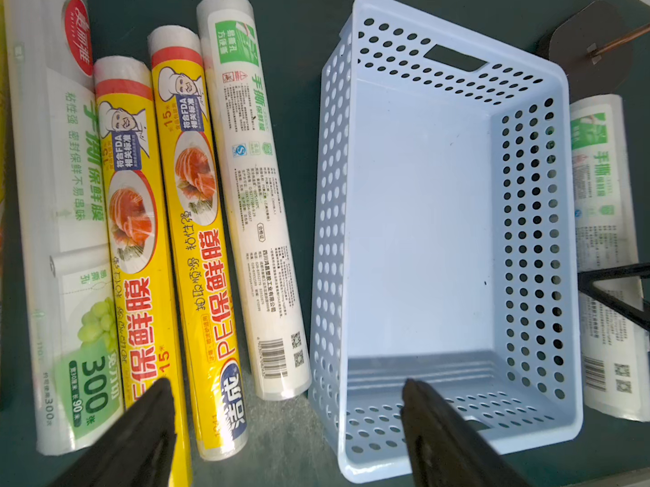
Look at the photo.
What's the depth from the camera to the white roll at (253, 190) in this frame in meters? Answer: roughly 0.231 meters
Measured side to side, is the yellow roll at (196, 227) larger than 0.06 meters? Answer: no
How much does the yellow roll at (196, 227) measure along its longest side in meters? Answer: roughly 0.302 meters
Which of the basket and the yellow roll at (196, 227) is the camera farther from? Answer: the basket
